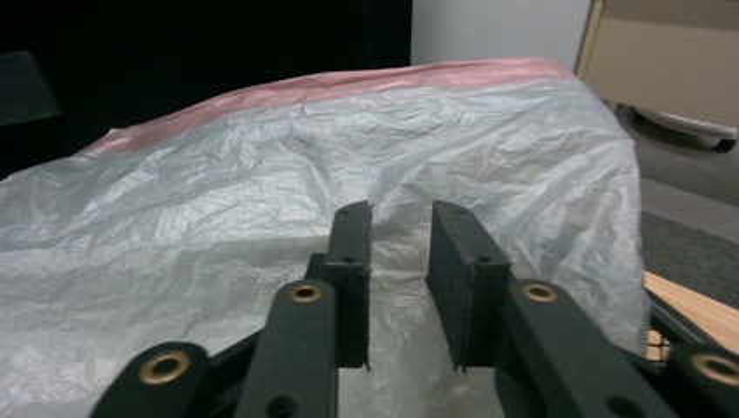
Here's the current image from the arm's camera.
Of pixel x=659, y=249 and pixel x=372, y=67, which is a longer way from the camera?
=> pixel x=372, y=67
How much distance separates the camera from pixel x=685, y=136? [m] No need to be exact. Leave out the unit.
=> 1.6
Find the depth of pixel x=637, y=32. [m] No need to be exact. Leave out the unit.
=> 1.2
Give an estimate of the distance between pixel x=668, y=86 and pixel x=659, y=249. [m] No need to be exact. Leave out the unit.
=> 0.5
I need to know which is nearer the camera, pixel x=443, y=39 or pixel x=668, y=86.
=> pixel x=668, y=86
